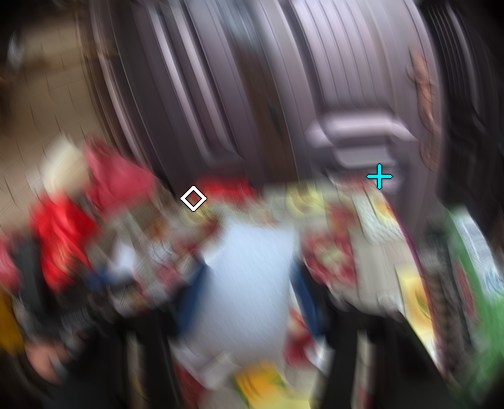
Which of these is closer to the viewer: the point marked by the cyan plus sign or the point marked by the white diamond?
point marked by the cyan plus sign
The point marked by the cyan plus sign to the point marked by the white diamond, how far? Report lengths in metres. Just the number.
0.959
